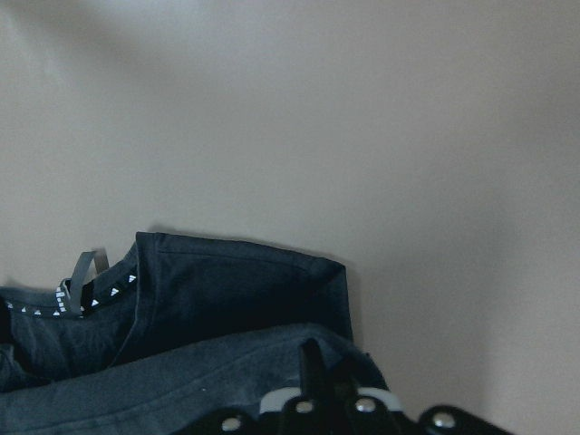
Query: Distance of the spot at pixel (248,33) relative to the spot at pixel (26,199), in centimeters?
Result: Somewhere around 26.8 centimeters.
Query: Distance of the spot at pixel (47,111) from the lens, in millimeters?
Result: That's 400 millimeters.
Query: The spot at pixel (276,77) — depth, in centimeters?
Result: Roughly 30.1 centimeters from the viewpoint.
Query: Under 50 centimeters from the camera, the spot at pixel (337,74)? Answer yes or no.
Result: yes
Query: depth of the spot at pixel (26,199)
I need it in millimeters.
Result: 401 millimeters.
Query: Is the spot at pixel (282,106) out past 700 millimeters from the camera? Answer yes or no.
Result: no
